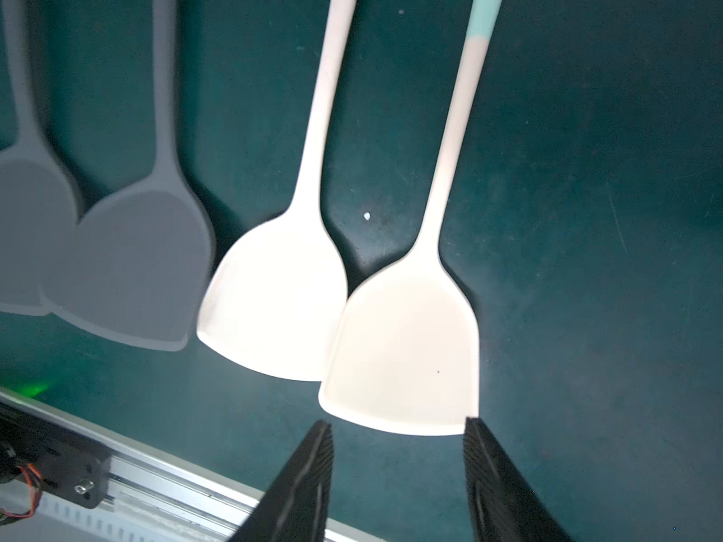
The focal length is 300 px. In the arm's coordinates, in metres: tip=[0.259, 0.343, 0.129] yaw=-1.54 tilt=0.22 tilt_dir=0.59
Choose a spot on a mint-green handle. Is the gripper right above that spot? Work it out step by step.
Mint-green handle: pixel (478, 29)
Spot straight below the gripper: (414, 302)
Offset right in the picture: about 0.029 m
Offset up in the picture: about 0.141 m
Picture right, in the arm's axes = (cos(yaw), sin(yaw)) = (cos(-1.54), sin(-1.54)) = (0.031, -1.000)
Picture up, in the arm's axes = (-sin(yaw), cos(yaw)) = (1.000, 0.031)
Move = offset right * picture right + offset up * picture up = 0.029 * (0.031, -1.000) + 0.141 * (1.000, 0.031) = (0.142, -0.025) m
Target = tip + move = (0.259, 0.343) + (0.142, -0.025) = (0.401, 0.318) m
Length of the move = sqrt(0.142^2 + (-0.025)^2) = 0.144 m
Lined up (within 0.02 m)? 0.144 >= 0.02, so no
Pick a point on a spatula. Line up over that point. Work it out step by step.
Spatula: pixel (402, 371)
Spot straight below the gripper: (414, 302)
Offset right in the picture: about -0.005 m
Offset up in the picture: about -0.038 m
Picture right, in the arm's axes = (cos(yaw), sin(yaw)) = (cos(-1.54), sin(-1.54)) = (0.031, -1.000)
Picture up, in the arm's axes = (-sin(yaw), cos(yaw)) = (1.000, 0.031)
Move = offset right * picture right + offset up * picture up = -0.005 * (0.031, -1.000) + (-0.038) * (1.000, 0.031) = (-0.038, 0.004) m
Target = tip + move = (0.259, 0.343) + (-0.038, 0.004) = (0.221, 0.347) m
Length of the move = sqrt((-0.038)^2 + 0.004^2) = 0.038 m
Lined up already (within 0.02 m)? 0.038 >= 0.02, so no
